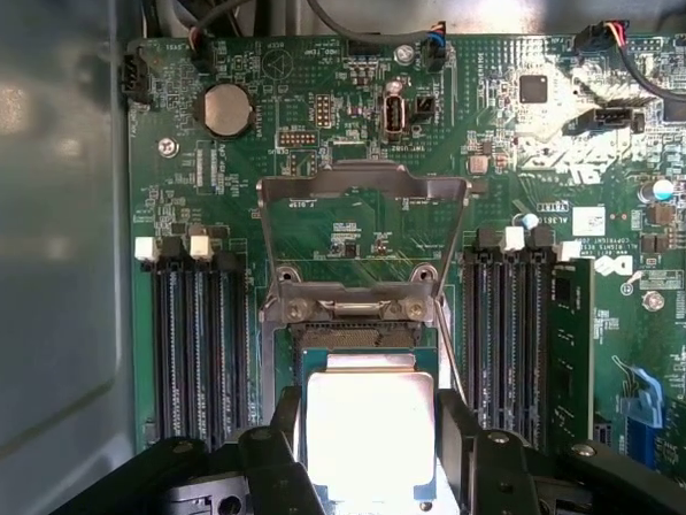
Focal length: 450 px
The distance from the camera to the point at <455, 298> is 18.3 cm.
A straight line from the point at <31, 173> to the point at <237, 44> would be 9.5 cm long.
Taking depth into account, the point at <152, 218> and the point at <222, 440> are 9.5 cm apart.
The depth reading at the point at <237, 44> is 18.0 cm.
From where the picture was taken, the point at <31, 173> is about 12.4 cm away.
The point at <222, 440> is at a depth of 18.2 cm.
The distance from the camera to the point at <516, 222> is 18.2 cm.
